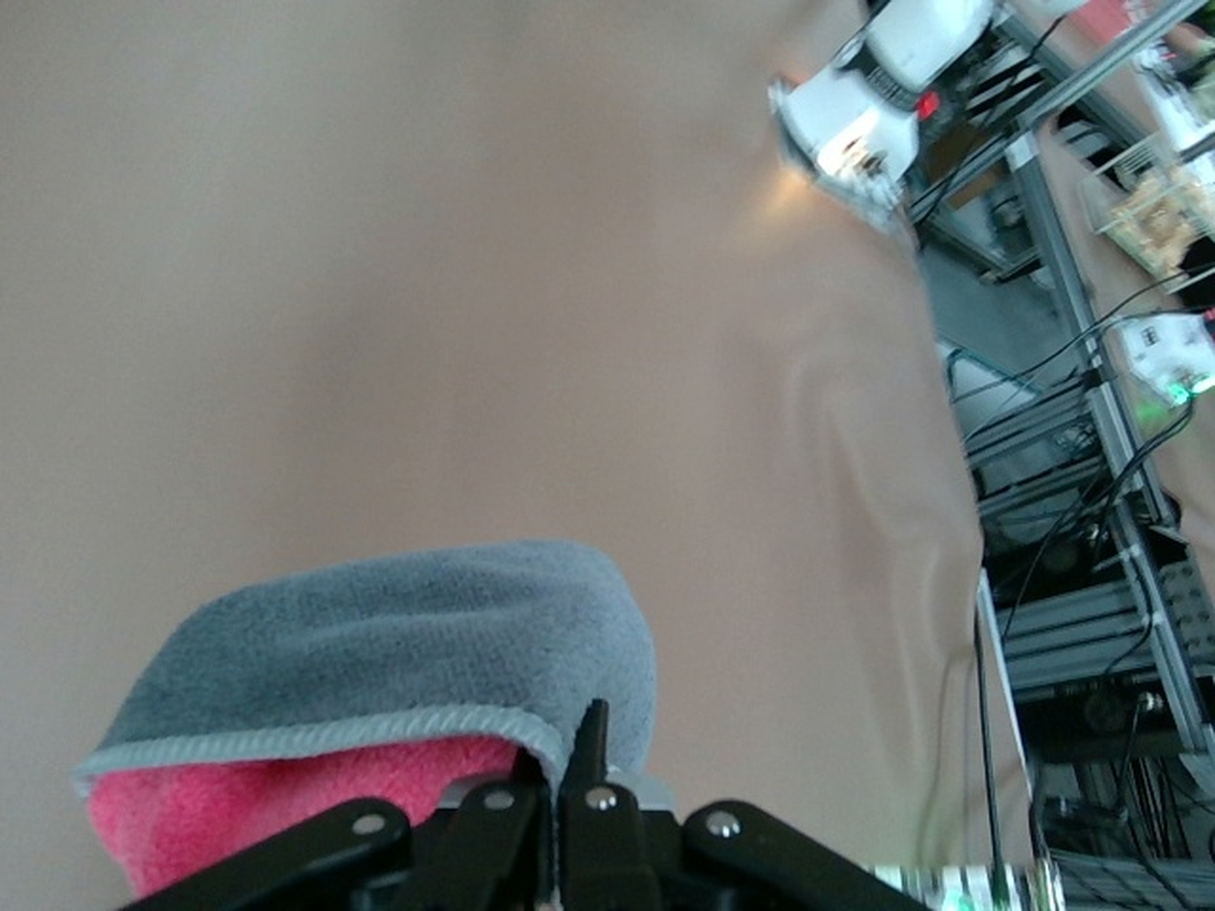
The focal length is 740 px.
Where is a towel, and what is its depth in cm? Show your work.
Pixel: (390, 678)
Opposite edges: (74, 770), (645, 628)
Size in pixels = √((645 - 74)² + (770 - 628)²) = 588 px
Real size ≈ 12.6 cm
Depth = focal length · real size / size in pixels = 740 · 12.6 / 588 = 15.9 cm
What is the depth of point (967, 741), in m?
0.72
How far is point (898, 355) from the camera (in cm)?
95.5
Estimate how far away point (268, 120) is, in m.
0.57
